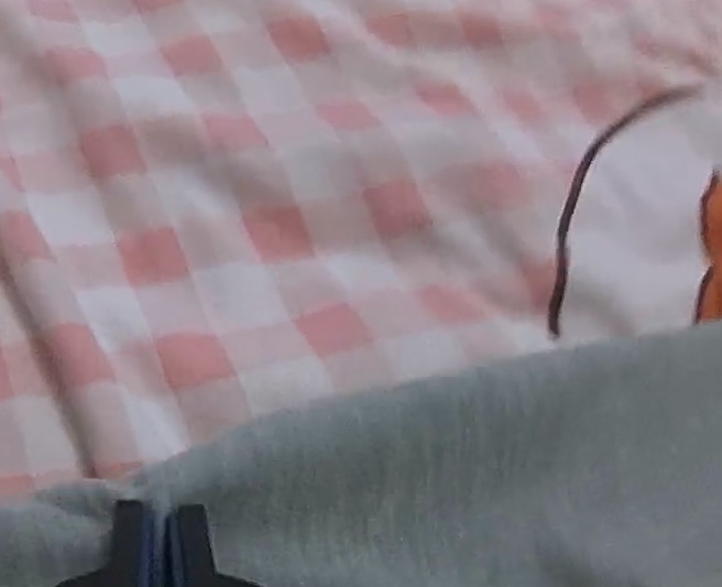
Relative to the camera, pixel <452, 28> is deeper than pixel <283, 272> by 6.6 cm.
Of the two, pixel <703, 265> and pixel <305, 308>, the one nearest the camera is pixel <305, 308>.
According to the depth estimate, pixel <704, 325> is 19.8 cm from the camera.
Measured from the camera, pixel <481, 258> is 19.7 cm away.
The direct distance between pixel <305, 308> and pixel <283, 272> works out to 1.2 cm.
